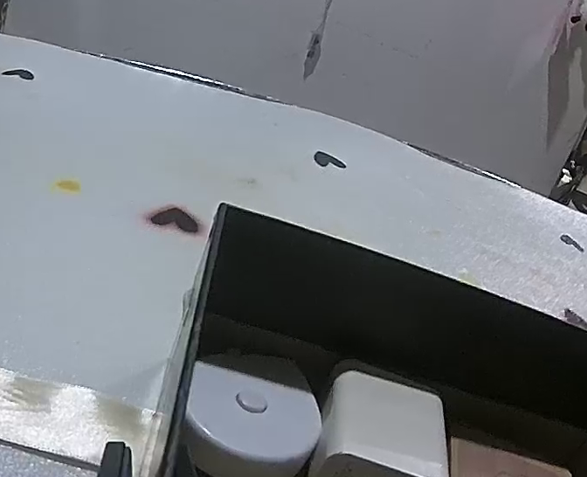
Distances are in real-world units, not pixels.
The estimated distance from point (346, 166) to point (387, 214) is 7.4 cm.
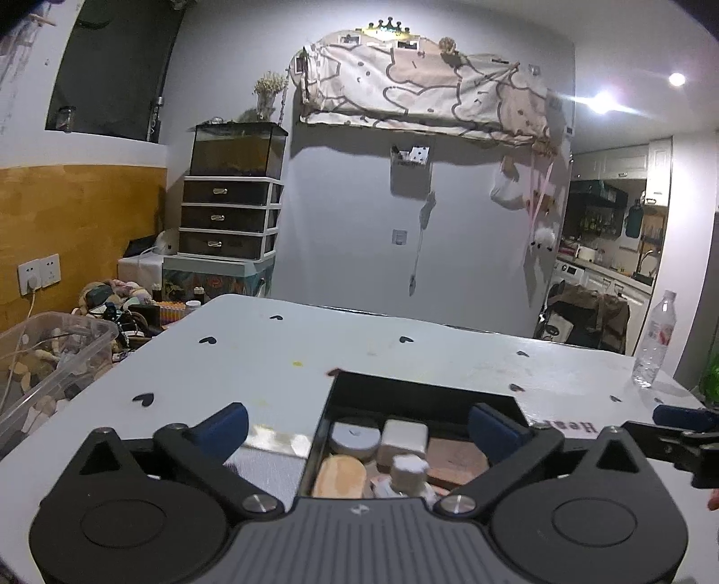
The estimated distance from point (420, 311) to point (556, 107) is 110.0 cm.
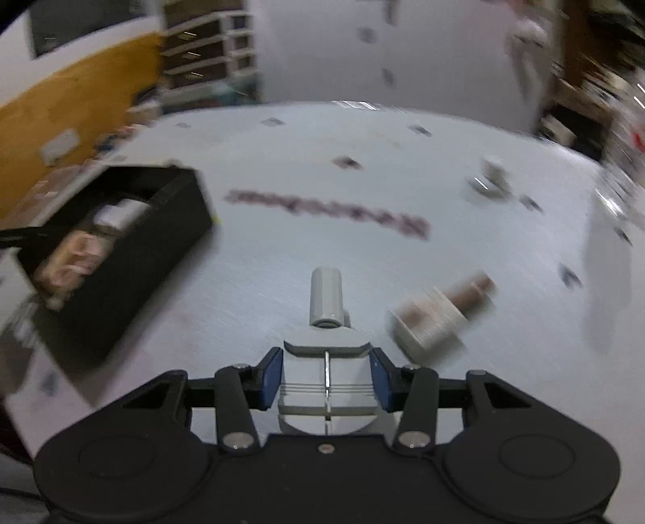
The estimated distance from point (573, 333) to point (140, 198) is 48.3 cm.
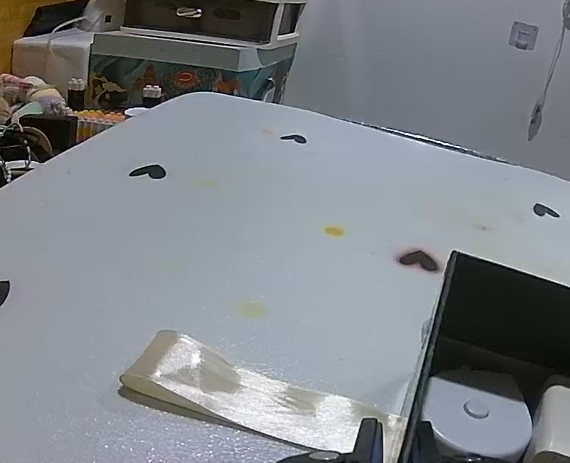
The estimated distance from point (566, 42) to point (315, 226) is 94.5 cm.
